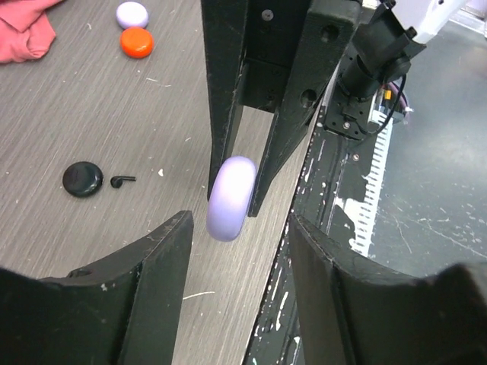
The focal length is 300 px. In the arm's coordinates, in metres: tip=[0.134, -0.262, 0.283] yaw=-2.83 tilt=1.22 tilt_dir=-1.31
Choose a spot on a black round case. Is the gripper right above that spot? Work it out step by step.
Black round case: at (82, 179)
Spot straight below the gripper: (238, 218)
Offset right in the image ≈ -0.173 m
Offset up in the image ≈ 0.097 m
Image right, in the arm's axes = (cos(yaw), sin(yaw)) = (cos(-2.83), sin(-2.83)) = (-0.952, -0.307)
Image up, in the arm's axes = (-sin(yaw), cos(yaw)) = (0.307, -0.952)
Move = offset right × image right + offset up × image up = -0.173 × (-0.952, -0.307) + 0.097 × (0.307, -0.952) = (0.194, -0.039) m
Target = tip + move = (0.134, -0.262) + (0.194, -0.039) = (0.328, -0.301) m
Distance to move = √(0.194² + (-0.039)²) = 0.198 m
Lined up (within 0.02 m)? 0.198 ≥ 0.02, so no
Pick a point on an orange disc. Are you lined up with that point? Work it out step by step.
Orange disc: at (138, 42)
Spot straight below the gripper: (238, 218)
Offset right in the image ≈ -0.129 m
Offset up in the image ≈ 0.318 m
Image right, in the arm's axes = (cos(yaw), sin(yaw)) = (cos(-2.83), sin(-2.83)) = (-0.952, -0.307)
Image up, in the arm's axes = (-sin(yaw), cos(yaw)) = (0.307, -0.952)
Move = offset right × image right + offset up × image up = -0.129 × (-0.952, -0.307) + 0.318 × (0.307, -0.952) = (0.220, -0.263) m
Target = tip + move = (0.134, -0.262) + (0.220, -0.263) = (0.354, -0.525) m
Distance to move = √(0.220² + (-0.263)²) = 0.343 m
Lined up (within 0.02 m)? 0.343 ≥ 0.02, so no
